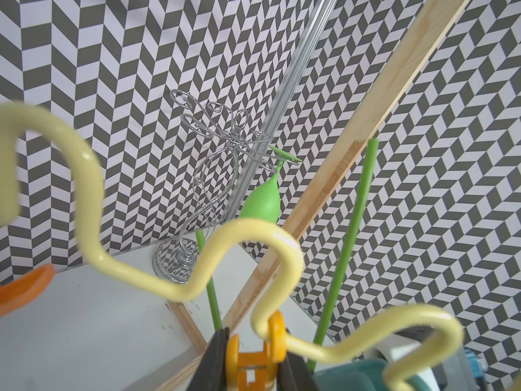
1. fingertips to the small orange clothespin at (264, 361) under 1cm? Yes or no?
no
